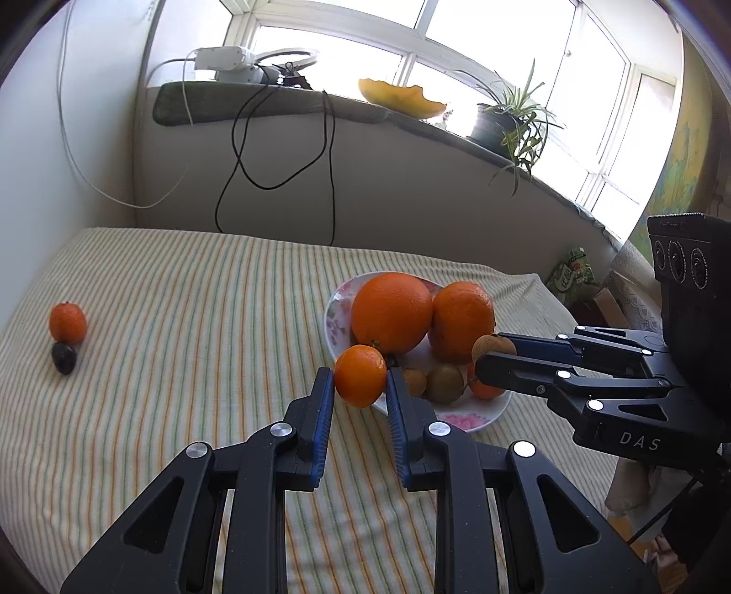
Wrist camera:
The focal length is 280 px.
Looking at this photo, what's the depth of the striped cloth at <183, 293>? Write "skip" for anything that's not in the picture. 0.222 m
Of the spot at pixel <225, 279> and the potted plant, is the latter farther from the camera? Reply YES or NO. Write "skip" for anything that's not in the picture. YES
